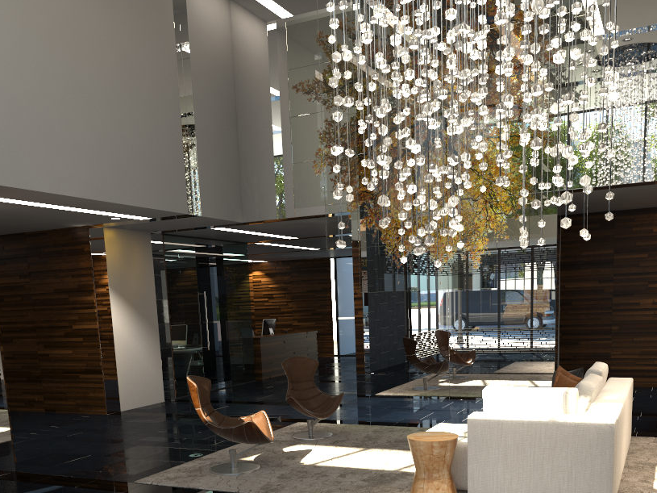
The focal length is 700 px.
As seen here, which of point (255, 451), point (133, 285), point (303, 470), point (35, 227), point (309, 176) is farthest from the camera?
point (133, 285)

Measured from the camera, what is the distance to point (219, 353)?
13.2m

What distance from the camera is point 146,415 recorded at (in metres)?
10.1

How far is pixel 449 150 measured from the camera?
344 inches

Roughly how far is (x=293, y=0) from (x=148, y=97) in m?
2.73

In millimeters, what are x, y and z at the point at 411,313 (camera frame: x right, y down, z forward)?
(1159, 918, 9787)

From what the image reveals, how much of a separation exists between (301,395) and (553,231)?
149 inches

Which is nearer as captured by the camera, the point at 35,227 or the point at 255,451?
the point at 255,451

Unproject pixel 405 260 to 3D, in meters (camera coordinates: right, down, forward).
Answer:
(0.40, 0.08, 3.77)

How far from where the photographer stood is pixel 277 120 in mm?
10853

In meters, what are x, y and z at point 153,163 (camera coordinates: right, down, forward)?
(-2.19, -0.99, 9.29)

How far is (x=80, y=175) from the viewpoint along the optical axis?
320 inches

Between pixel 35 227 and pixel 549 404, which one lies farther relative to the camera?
pixel 35 227

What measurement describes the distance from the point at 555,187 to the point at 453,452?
16.4ft

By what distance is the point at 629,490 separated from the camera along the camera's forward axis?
5.15 metres

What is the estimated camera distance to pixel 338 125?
354 centimetres

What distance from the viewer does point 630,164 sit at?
8726mm

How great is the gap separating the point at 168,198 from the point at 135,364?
3.09 m

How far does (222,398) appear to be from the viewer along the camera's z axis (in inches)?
463

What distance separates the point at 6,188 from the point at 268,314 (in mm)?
13904

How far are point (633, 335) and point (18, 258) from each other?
32.2 ft

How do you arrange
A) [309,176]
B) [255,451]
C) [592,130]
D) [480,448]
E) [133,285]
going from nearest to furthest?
[480,448]
[255,451]
[592,130]
[309,176]
[133,285]
